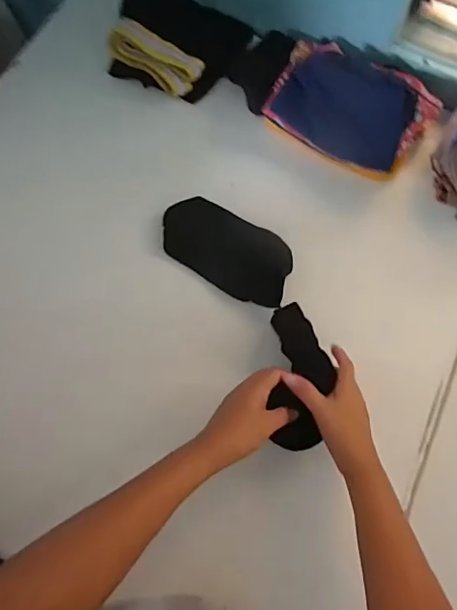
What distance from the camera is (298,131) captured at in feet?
2.10

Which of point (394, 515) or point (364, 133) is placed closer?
point (394, 515)

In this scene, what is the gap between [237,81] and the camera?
689mm

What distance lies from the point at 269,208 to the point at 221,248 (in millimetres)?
95

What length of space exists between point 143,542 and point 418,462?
0.33 m

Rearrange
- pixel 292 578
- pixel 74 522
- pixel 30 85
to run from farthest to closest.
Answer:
1. pixel 30 85
2. pixel 292 578
3. pixel 74 522

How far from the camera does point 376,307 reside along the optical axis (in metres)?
0.59

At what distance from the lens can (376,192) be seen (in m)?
0.61

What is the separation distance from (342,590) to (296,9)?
2.730 ft

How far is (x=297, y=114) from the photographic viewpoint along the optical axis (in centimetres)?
63.1

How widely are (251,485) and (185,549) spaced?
0.10 meters

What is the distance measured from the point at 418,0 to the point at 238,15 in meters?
0.30

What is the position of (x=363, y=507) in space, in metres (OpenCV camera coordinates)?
(0.129, 0.180, 0.433)

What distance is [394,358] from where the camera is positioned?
577 mm

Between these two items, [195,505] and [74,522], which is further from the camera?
[195,505]

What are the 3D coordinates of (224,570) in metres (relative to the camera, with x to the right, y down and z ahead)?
(0.005, 0.303, 0.583)

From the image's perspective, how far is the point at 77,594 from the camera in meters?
0.37

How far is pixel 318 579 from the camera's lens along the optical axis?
1.872 feet

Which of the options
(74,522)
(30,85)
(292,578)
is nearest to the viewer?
(74,522)

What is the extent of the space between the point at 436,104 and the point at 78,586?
68.4 centimetres

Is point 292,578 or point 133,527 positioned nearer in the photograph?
point 133,527

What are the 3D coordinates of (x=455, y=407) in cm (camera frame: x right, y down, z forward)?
(36.0, 15.3, 69.9)

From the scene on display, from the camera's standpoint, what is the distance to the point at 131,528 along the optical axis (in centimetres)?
40.8
